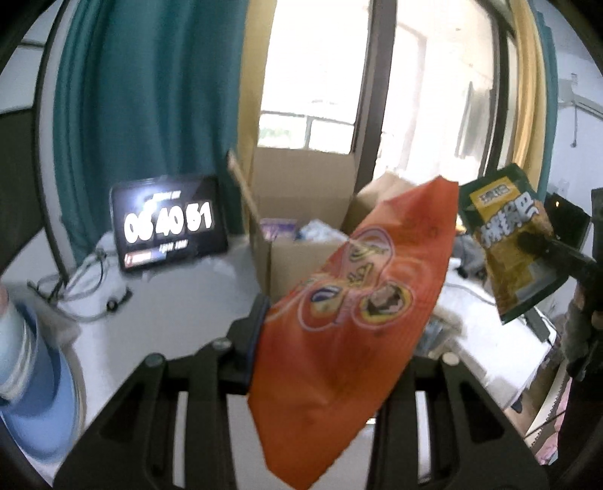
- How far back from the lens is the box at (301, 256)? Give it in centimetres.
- Its depth is about 33.1 centimetres.
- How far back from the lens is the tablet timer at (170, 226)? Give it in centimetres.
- Its depth is about 41.3 centimetres.
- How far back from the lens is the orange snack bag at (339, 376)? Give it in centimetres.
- Its depth is about 6.1 centimetres.
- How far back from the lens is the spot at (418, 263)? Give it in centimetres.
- Its depth is about 7.2 centimetres.
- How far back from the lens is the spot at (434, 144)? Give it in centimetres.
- Its depth is about 201.7 centimetres.
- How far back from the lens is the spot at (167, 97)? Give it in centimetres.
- Its depth is about 33.6 centimetres.
